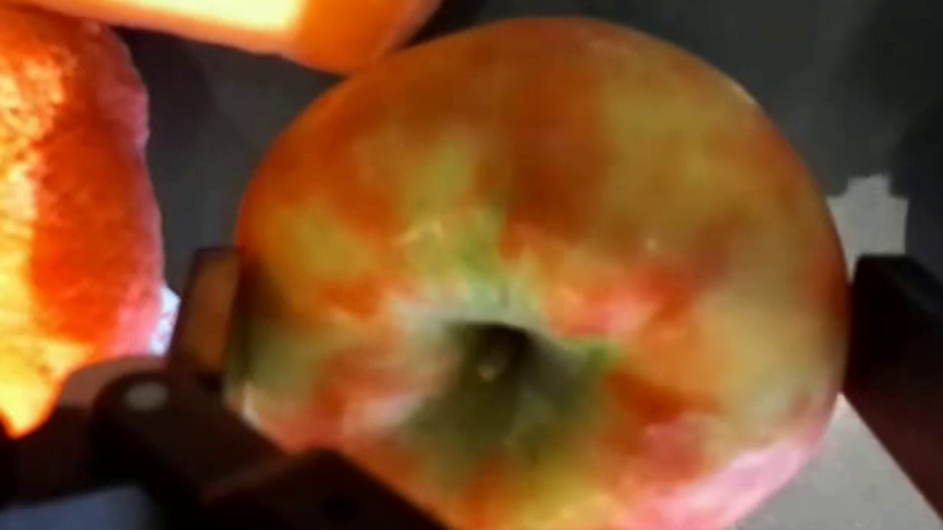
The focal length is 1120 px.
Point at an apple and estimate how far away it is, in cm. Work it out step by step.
Location: (545, 317)
Opposite edges: (243, 283), (847, 283)
Size in pixels = 847 - 243 = 604 px
Physical size: about 7.7 cm
Depth = focal length * physical size / size in pixels = 1120 * 7.7 / 604 = 14.3 cm
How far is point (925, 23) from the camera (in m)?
0.199
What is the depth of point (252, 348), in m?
0.149
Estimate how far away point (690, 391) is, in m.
0.136
